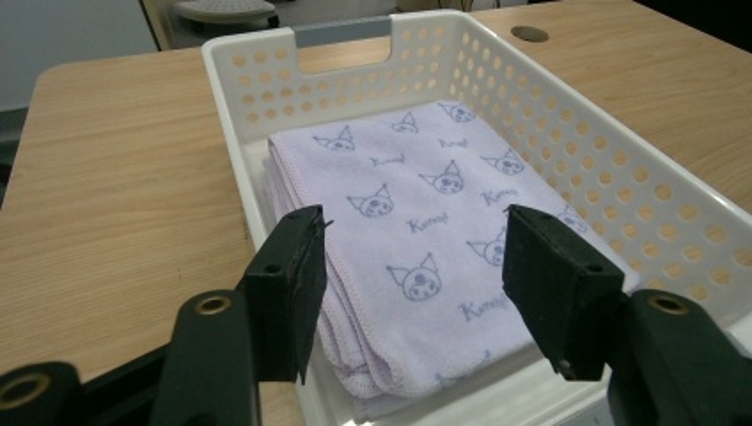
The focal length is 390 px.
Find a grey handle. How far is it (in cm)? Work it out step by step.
Location: (316, 34)
Edges: (297, 37), (391, 26)
Span in the image = sqrt((391 - 297)^2 + (37 - 26)^2) = 95 px
Real span: about 7.5 cm
Distance = focal length * real span / span in the image = 390 * 7.5 / 95 = 30.8 cm
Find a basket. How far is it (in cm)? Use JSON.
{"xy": [669, 224], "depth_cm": 20.3}
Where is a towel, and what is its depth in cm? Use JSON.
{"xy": [414, 174], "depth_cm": 26.0}
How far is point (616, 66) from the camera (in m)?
0.45
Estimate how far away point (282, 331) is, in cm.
7.3
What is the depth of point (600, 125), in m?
0.23
